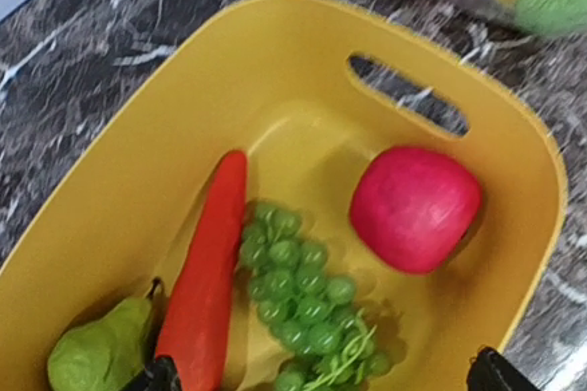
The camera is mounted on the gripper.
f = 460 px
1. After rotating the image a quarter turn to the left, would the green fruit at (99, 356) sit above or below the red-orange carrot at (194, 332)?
below
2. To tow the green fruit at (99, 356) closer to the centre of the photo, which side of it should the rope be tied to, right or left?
right
